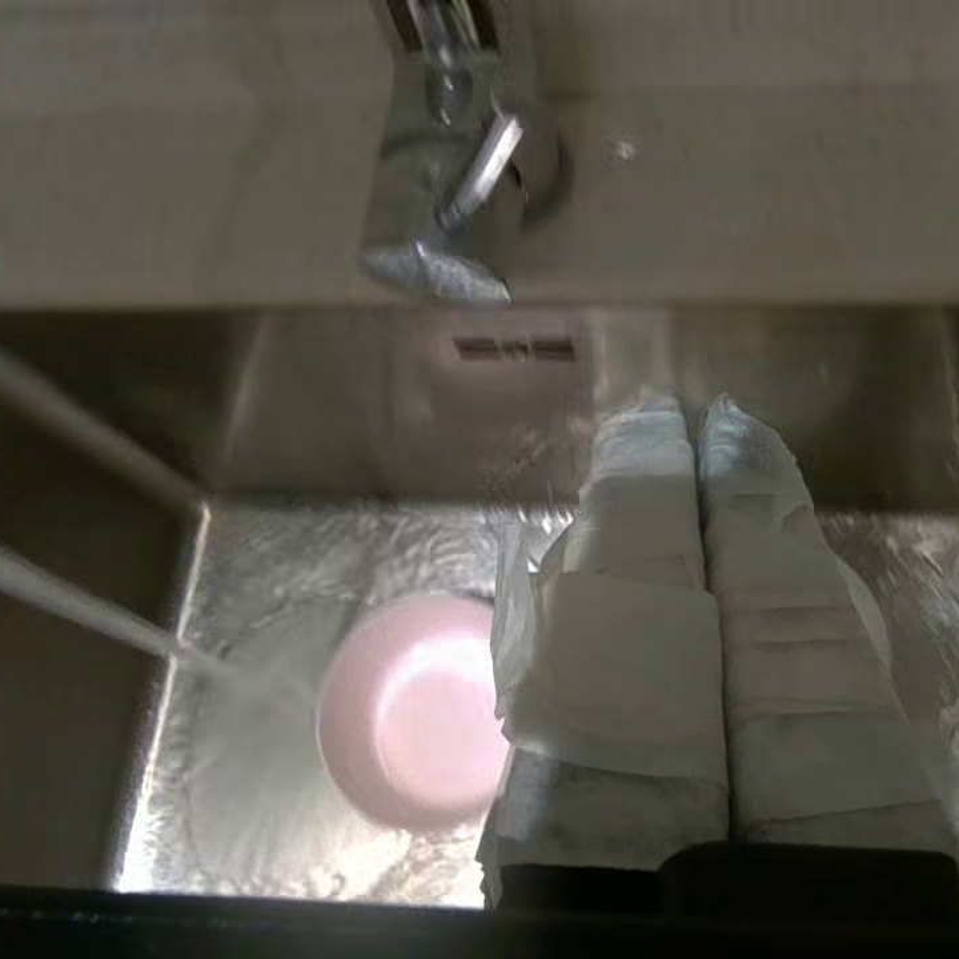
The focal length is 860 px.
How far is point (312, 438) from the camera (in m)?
0.454
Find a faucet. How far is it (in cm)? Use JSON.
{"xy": [453, 159], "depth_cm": 26.2}
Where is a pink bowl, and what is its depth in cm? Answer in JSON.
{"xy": [400, 727], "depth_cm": 47.0}
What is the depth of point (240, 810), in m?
0.485
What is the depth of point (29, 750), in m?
0.433
